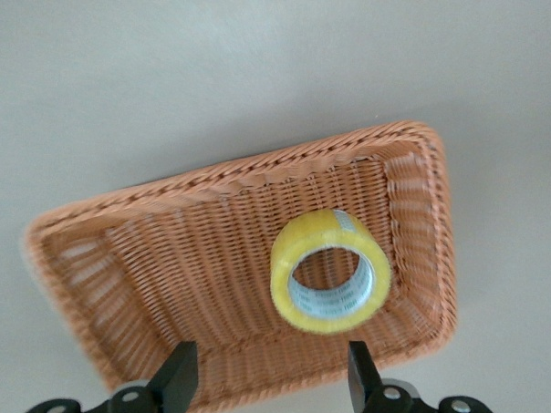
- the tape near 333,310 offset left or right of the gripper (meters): 0.048 to the right
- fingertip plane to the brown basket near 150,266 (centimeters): 19.1
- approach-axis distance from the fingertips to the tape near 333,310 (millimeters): 185
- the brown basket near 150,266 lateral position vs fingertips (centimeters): 13.5 to the left
